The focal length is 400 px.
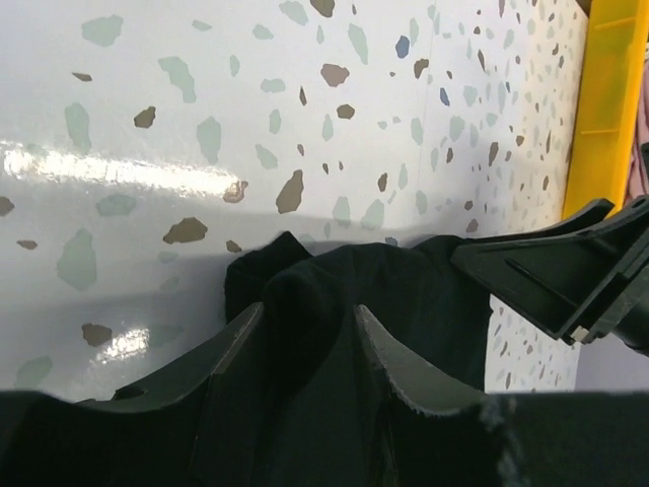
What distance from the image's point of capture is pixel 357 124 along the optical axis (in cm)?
23.1

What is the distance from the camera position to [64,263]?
13.9cm

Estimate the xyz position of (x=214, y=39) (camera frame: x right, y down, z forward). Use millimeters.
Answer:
(-50, -88, 166)

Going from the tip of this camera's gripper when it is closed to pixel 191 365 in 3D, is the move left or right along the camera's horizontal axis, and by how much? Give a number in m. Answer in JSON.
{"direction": "left", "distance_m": 0.023}

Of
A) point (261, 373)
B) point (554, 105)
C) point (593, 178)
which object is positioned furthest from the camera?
point (593, 178)

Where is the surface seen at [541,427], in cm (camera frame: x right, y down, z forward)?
(1.7, 1.5, 3.2)

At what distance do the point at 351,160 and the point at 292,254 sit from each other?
0.224 feet

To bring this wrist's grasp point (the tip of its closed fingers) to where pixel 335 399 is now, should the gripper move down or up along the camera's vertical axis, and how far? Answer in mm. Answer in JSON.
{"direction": "down", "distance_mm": 47}

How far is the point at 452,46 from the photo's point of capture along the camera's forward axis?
0.29 metres

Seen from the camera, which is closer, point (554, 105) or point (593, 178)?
point (554, 105)

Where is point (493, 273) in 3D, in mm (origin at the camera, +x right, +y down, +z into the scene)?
(108, 18, 262)

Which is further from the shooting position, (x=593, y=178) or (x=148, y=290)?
(x=593, y=178)

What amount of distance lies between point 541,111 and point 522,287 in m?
0.25

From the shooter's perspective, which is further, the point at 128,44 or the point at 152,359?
the point at 152,359

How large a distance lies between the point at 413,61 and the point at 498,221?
7.30 inches

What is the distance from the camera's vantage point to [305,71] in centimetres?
20.1

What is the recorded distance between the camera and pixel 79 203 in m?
0.14

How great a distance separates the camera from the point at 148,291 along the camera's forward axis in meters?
0.16

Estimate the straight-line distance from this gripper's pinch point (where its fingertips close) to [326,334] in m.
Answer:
0.02

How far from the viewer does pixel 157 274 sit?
0.532 feet

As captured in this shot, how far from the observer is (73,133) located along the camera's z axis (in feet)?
0.45

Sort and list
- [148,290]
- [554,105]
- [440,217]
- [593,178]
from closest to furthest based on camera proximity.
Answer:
[148,290] → [440,217] → [554,105] → [593,178]

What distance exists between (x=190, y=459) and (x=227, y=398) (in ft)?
0.07

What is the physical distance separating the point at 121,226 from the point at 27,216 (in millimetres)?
29

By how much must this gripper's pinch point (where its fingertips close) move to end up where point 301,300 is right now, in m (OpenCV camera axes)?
(-0.004, -0.003, 0.009)

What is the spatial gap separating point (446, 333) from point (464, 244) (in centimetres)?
6.7

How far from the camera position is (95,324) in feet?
0.49
